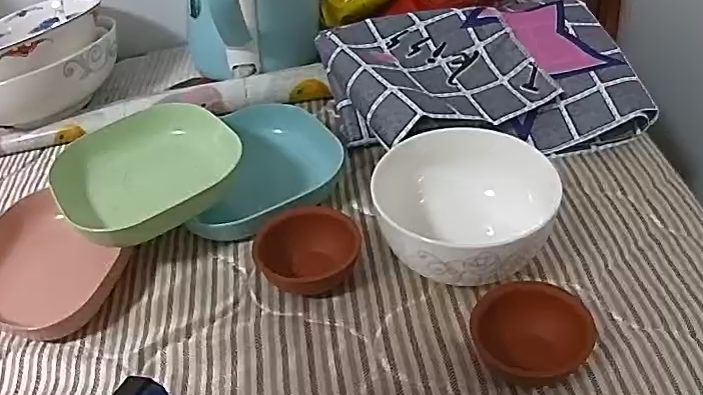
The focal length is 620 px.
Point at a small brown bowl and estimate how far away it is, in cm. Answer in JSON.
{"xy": [532, 331], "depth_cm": 35.8}
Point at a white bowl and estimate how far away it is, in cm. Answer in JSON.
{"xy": [465, 200], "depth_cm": 43.5}
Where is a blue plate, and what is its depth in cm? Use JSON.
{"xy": [292, 160], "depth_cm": 49.6}
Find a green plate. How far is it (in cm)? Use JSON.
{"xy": [136, 178], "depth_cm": 44.0}
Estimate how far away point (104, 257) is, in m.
0.404
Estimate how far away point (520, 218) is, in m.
0.412
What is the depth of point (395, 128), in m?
0.456
